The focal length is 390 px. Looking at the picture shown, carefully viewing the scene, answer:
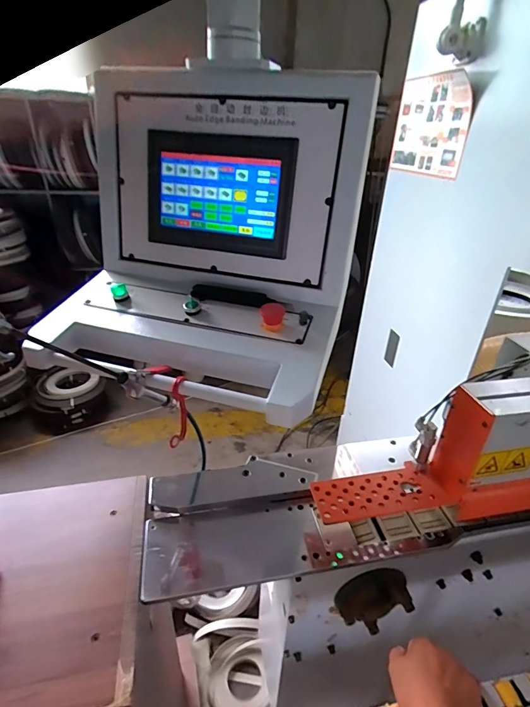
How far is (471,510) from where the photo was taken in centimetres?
64.2

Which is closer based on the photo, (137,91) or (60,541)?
(137,91)

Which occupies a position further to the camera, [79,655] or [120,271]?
[120,271]

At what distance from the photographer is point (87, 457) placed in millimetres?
1904

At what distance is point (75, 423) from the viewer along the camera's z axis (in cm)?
196.0

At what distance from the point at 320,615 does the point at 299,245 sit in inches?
26.03

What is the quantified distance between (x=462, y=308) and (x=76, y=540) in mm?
1049

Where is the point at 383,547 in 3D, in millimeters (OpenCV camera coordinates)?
(197, 322, 641)

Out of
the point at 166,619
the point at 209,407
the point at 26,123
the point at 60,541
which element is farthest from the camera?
the point at 209,407

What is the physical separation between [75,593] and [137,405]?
1562 millimetres

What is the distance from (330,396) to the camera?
237.1 centimetres

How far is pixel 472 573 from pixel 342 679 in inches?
13.90

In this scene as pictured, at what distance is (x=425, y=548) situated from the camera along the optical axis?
634 millimetres

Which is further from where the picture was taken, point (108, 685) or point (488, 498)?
point (488, 498)

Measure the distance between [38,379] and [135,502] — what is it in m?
1.52

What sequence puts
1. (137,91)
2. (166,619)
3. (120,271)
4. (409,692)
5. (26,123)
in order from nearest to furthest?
(409,692), (137,91), (120,271), (166,619), (26,123)

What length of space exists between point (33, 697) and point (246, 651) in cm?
97.7

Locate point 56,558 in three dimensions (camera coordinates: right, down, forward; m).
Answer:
(-0.321, 0.316, 0.594)

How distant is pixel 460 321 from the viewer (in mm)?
1088

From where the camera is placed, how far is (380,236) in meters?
1.13

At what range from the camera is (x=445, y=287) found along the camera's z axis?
108.6 cm

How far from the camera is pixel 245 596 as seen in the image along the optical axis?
1.27 meters

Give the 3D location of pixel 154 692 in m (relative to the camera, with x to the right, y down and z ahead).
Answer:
(-0.293, 0.902, 1.027)
